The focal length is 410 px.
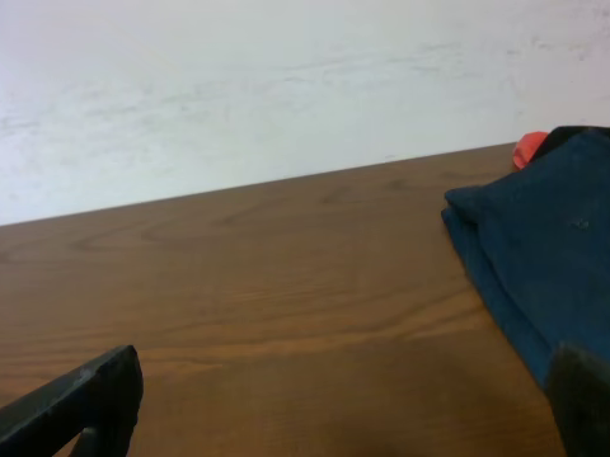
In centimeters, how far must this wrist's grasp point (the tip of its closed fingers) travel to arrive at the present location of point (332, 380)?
21.7

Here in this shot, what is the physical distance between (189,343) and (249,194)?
0.914 ft

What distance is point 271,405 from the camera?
0.291 m

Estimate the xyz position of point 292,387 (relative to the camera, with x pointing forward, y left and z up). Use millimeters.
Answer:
(300, 8, -115)

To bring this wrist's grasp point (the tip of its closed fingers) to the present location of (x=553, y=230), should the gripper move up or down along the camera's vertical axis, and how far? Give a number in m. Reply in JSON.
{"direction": "up", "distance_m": 0.033}

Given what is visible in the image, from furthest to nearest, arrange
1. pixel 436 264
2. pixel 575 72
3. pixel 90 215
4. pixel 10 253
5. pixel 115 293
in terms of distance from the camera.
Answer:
1. pixel 90 215
2. pixel 10 253
3. pixel 575 72
4. pixel 115 293
5. pixel 436 264

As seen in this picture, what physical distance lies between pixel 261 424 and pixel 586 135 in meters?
0.459

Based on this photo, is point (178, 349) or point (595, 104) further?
point (595, 104)

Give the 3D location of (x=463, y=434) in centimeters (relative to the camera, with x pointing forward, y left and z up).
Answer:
(24.2, -9.6, -12.5)

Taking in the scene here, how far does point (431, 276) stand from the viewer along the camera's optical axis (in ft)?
1.222

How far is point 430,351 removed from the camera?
30.1 centimetres

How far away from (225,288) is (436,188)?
285mm

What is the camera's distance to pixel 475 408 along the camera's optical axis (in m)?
0.254

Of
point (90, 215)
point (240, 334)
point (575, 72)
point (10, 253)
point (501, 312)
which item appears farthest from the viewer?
point (90, 215)

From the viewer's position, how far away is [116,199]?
0.642 metres

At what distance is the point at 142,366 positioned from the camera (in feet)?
1.147

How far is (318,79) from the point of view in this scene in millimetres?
544

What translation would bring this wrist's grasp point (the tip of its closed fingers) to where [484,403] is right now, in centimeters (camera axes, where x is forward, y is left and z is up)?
(16.1, -10.8, -7.8)

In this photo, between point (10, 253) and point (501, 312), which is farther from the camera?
point (10, 253)

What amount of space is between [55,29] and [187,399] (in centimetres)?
48.2

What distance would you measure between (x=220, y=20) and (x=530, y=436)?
52.9 centimetres

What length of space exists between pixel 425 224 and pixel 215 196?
0.314 metres

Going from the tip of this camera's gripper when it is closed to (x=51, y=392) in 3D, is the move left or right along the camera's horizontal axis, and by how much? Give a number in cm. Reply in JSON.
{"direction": "left", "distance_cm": 5.4}

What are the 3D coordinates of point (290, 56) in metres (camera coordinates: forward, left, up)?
(0.532, 0.018, 0.222)

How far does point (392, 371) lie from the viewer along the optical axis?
0.293 meters

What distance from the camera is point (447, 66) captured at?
0.529 meters

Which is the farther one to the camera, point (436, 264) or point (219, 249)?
point (219, 249)
